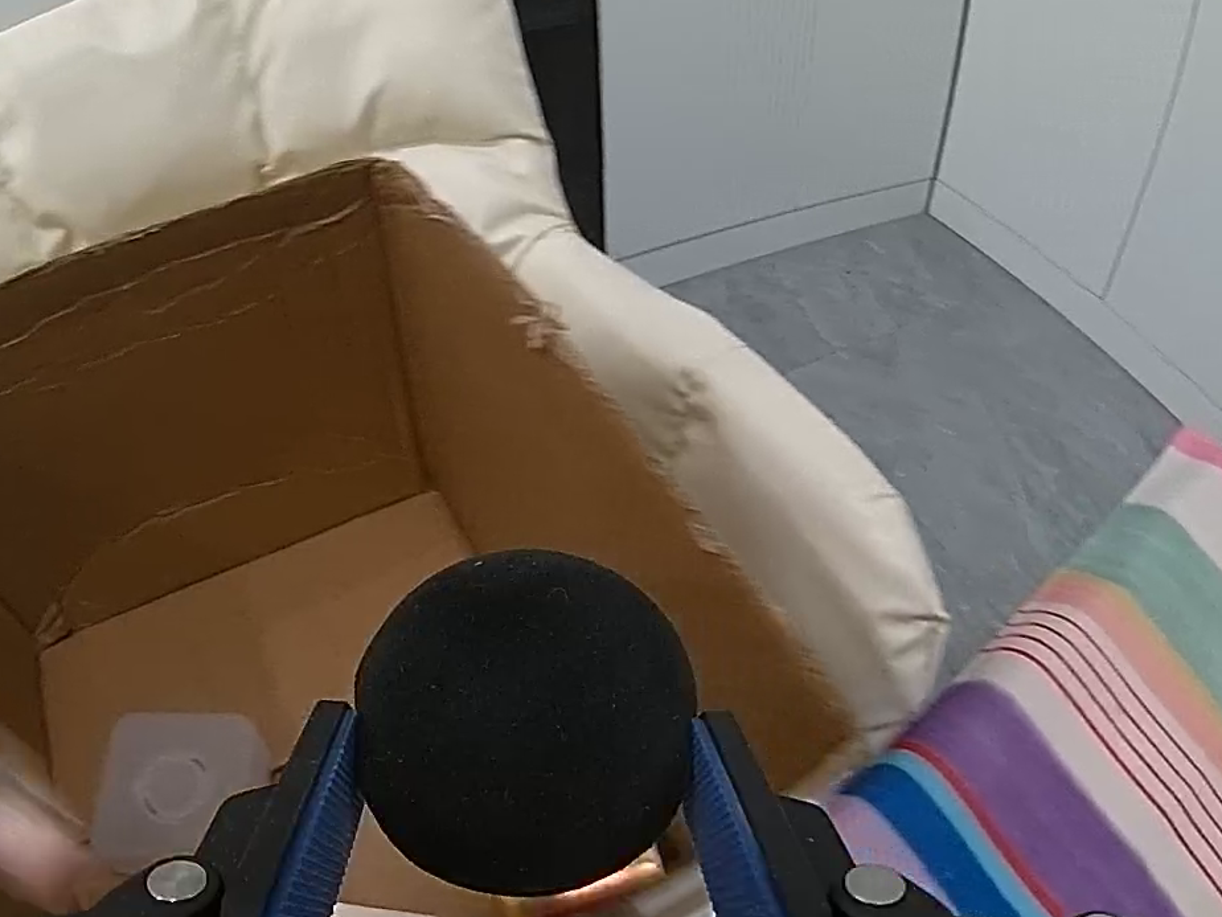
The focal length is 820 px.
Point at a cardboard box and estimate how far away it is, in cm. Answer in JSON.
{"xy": [163, 474], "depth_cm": 39.0}
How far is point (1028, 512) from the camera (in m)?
0.94
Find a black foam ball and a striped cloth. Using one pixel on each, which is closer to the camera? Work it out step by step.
Black foam ball: pixel (523, 695), depth: about 11.5 cm
Striped cloth: pixel (1147, 748), depth: about 29.4 cm
Comparison: 11.5 < 29.4
Answer: black foam ball
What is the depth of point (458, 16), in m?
0.43
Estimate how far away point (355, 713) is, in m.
0.12
